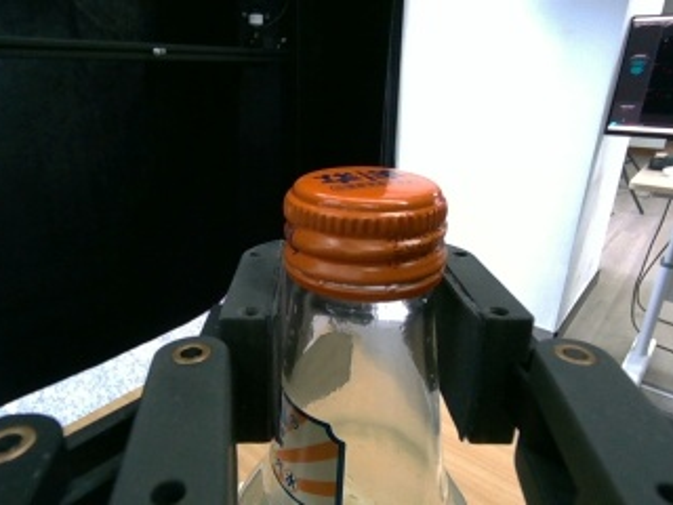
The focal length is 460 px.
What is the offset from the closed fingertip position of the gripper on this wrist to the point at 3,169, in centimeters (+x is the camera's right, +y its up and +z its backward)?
(-77.9, 20.0, -90.7)

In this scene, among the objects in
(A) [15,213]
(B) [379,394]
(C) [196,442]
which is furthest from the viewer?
(A) [15,213]

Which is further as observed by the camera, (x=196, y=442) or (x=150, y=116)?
(x=150, y=116)

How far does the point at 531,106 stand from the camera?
1565 millimetres

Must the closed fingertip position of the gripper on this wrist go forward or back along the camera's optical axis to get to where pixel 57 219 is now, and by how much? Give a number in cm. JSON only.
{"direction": "forward", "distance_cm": 102.5}

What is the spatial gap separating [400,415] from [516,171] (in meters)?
1.725

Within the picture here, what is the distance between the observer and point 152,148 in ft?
4.190

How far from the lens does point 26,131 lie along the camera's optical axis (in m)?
1.033

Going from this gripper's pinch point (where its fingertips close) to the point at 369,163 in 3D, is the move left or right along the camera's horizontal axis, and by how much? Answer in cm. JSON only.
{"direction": "right", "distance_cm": 10.8}

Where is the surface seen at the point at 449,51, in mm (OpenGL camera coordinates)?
(395, 710, -1629)

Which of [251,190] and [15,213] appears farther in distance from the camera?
[251,190]

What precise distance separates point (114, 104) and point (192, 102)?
9.17 inches

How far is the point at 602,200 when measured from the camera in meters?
1.843

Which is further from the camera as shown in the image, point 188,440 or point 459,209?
point 459,209

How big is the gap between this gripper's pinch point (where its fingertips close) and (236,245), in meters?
1.557

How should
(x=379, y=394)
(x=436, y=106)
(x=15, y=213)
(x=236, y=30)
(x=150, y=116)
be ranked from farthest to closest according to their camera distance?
(x=436, y=106) → (x=236, y=30) → (x=150, y=116) → (x=15, y=213) → (x=379, y=394)

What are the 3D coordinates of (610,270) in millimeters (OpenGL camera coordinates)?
(1424, -93, -2436)

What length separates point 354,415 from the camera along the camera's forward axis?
0.076m

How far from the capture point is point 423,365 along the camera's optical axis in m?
0.081

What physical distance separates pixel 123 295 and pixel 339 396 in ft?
4.676

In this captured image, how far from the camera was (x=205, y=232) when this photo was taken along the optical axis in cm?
150.3

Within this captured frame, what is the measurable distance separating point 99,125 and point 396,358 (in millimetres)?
1290

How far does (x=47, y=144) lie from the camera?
1.072 meters

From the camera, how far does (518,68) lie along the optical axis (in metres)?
1.546

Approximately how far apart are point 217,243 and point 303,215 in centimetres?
153.9

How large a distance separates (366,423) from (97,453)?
0.135 feet

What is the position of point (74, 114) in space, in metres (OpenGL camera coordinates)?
(-0.651, 0.343, -1.100)
